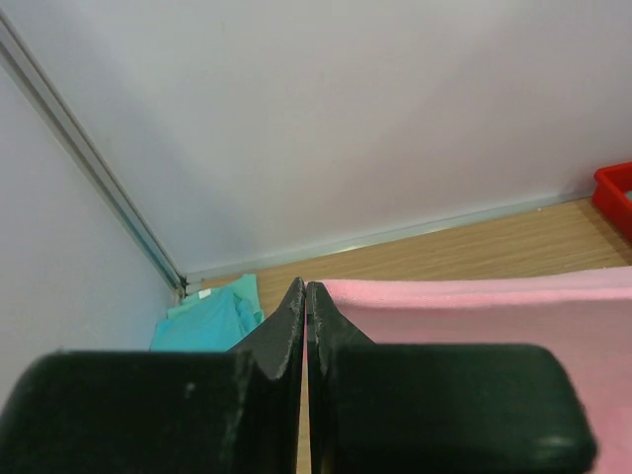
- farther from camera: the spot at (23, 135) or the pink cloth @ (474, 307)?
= spot at (23, 135)
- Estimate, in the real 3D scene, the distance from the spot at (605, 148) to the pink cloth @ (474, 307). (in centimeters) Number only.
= 82.7
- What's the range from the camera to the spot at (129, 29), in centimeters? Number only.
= 49.9
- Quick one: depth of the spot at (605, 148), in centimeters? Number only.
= 79.7
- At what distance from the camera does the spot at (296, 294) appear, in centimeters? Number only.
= 12.5
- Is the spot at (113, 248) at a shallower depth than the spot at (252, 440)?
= No
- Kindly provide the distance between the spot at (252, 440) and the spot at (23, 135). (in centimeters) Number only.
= 59.6
